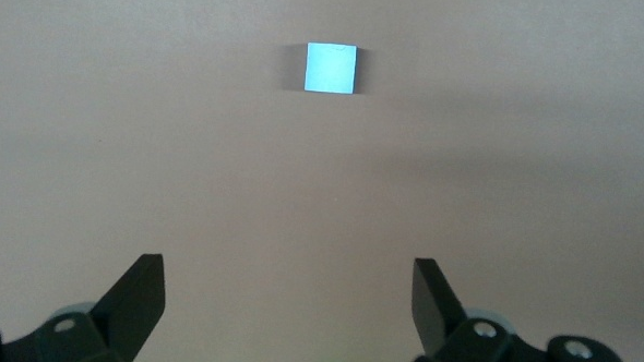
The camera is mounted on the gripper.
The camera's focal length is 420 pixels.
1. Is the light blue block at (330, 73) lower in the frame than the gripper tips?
No.
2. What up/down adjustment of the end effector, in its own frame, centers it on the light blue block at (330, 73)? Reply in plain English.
In the end effector's frame, the vertical correction needed to align with the light blue block at (330, 73) is 9.1 cm up.
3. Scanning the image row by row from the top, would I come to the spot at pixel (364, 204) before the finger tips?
Yes.
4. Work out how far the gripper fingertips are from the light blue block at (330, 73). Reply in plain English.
The gap from the gripper tips to the light blue block at (330, 73) is around 38.4 cm.
